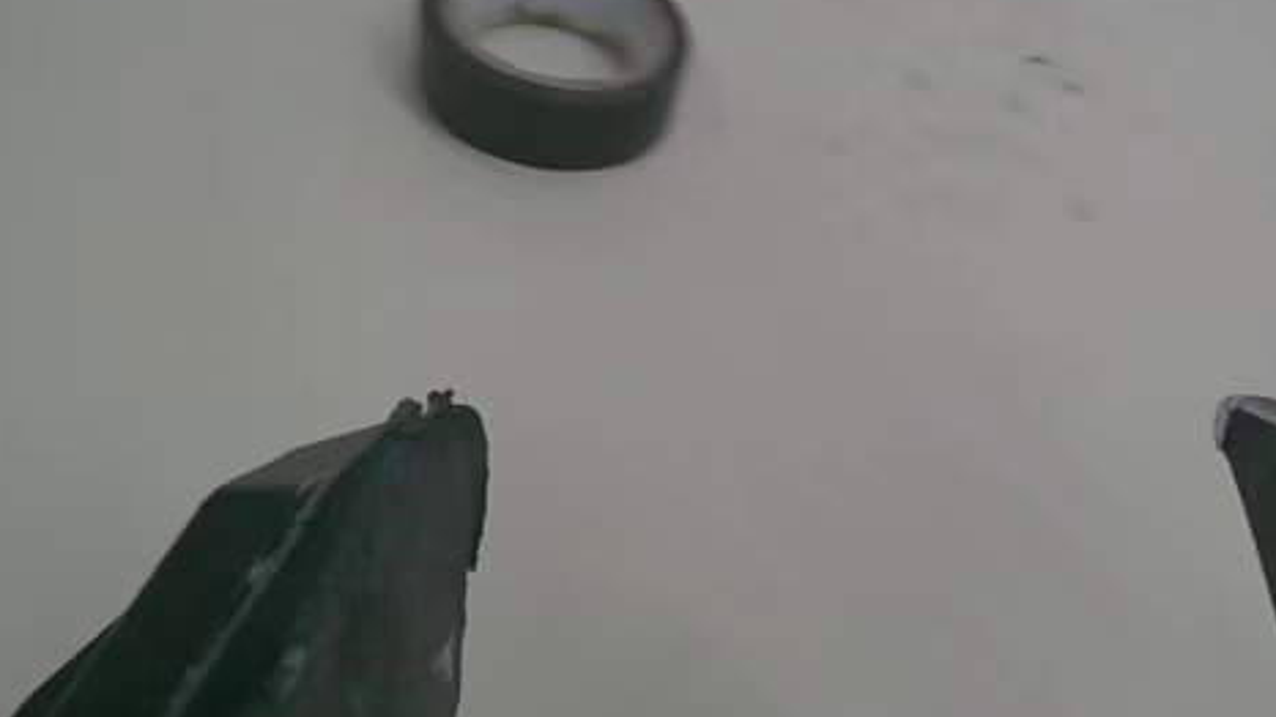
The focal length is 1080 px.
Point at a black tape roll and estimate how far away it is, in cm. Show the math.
Location: (524, 119)
Endpoints: (423, 23), (675, 86)
Size in the image = √((675 − 423)² + (86 − 23)²) = 260 px
Real size ≈ 4.8 cm
Distance from the camera = focal length × real size / size in the image = 1080 × 4.8 / 260 = 19.9 cm
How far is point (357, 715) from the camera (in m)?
0.067
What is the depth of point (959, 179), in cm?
25.1
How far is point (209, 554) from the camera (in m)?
0.064
